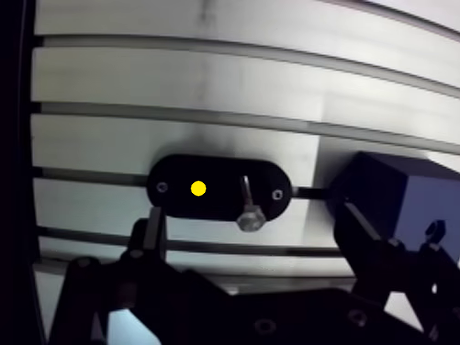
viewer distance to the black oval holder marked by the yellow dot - 9.4 inches
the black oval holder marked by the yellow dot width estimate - 1.7 inches
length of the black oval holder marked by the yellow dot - 4.1 inches
